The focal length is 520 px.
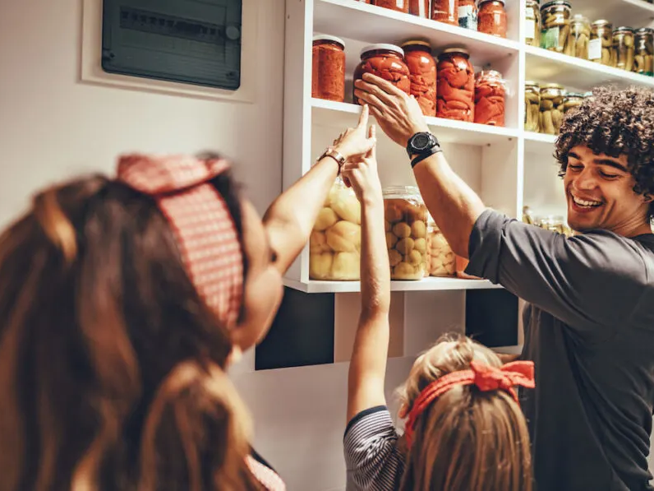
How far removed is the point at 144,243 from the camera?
44 cm

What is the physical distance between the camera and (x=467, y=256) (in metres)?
0.98

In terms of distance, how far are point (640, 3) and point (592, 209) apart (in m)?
0.77

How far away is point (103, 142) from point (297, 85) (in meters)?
0.40

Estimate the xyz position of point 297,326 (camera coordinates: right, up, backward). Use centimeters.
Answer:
(-7, -19, -123)

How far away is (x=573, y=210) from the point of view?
1.08m

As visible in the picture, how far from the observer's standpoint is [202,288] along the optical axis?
1.52ft

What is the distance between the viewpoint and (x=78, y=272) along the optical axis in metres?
0.44

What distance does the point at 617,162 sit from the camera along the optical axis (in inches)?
40.4

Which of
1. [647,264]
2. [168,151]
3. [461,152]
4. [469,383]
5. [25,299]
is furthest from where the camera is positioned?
[461,152]

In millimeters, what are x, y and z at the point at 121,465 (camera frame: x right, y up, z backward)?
(-175, -188, -455)

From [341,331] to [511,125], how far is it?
648 millimetres

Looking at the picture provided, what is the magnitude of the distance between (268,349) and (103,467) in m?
0.74

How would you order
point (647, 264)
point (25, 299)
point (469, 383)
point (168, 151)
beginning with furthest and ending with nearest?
point (168, 151) → point (647, 264) → point (469, 383) → point (25, 299)

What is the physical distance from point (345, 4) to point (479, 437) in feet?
2.74

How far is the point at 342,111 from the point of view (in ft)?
3.47

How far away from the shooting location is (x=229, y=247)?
0.48 meters

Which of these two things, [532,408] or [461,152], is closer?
[532,408]

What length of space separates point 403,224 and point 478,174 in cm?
41

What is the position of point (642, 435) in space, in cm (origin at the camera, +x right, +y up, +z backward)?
(65, -39, -102)

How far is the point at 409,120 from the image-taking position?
103 cm

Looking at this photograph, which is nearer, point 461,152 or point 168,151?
point 168,151

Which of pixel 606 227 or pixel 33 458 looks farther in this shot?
pixel 606 227
